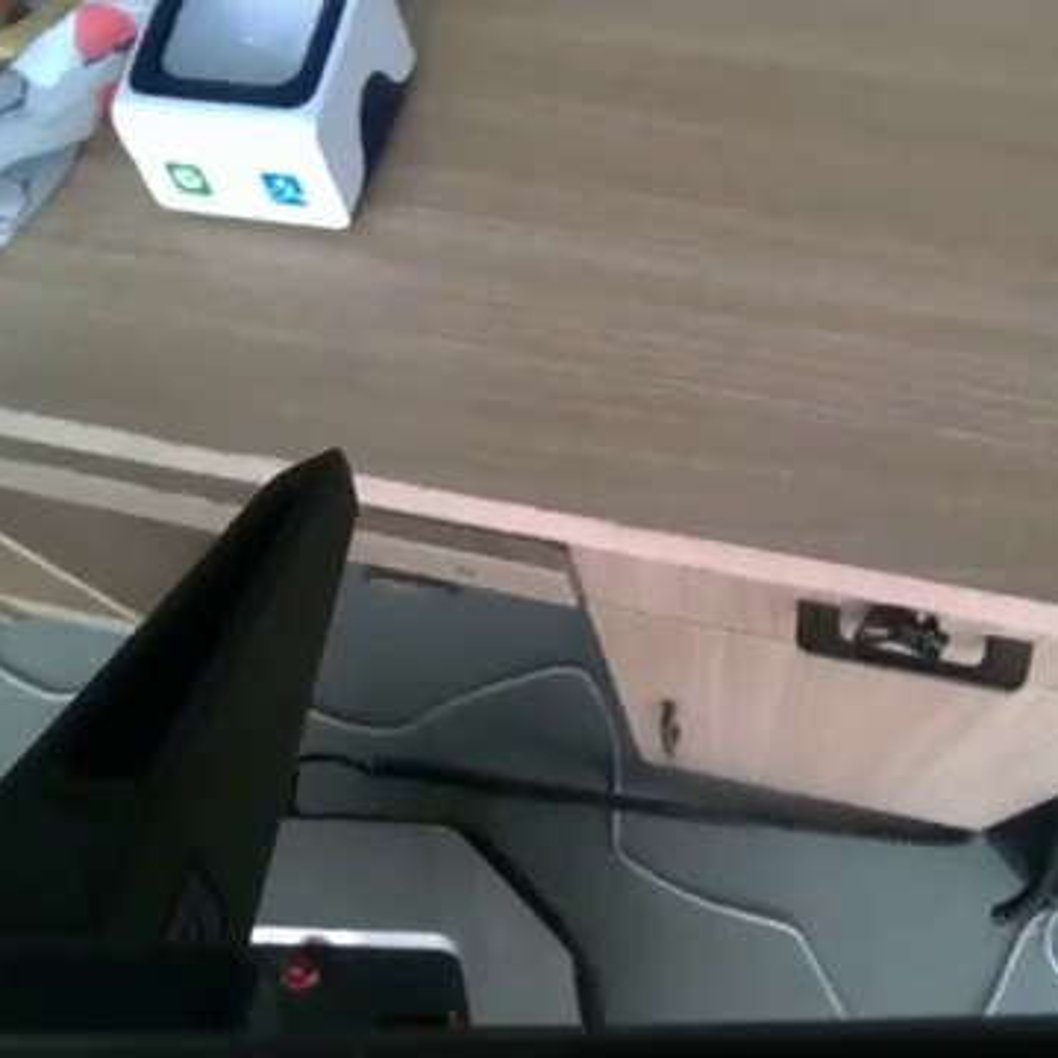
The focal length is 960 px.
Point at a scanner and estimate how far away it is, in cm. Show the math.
Location: (265, 110)
Edge pixels: (107, 114), (401, 114)
Size in the image = 401 - 107 = 294 px
Physical size ≈ 12.6 cm
Distance from the camera = focal length · physical size / size in the image = 960 · 12.6 / 294 = 41.1 cm
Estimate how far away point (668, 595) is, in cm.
48.1
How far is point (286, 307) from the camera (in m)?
0.424
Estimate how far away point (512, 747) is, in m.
1.050
